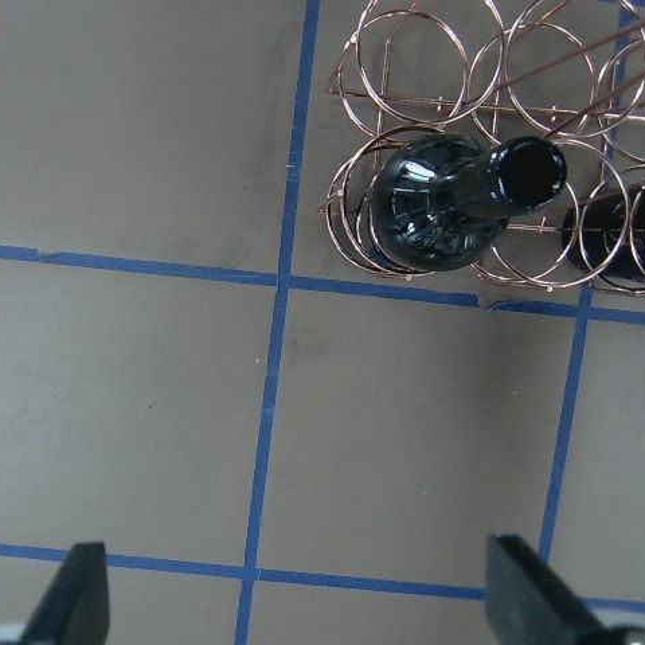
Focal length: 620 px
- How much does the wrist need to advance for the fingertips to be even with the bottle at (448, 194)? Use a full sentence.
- Along the tool axis, the bottle at (448, 194) sits beyond the tool tip by 0.128 meters.
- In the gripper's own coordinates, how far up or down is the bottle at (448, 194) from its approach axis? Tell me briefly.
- Move the gripper 0.105 meters up.
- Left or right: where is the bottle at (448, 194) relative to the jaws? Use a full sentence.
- To grasp the bottle at (448, 194), the jaws have to slide right.
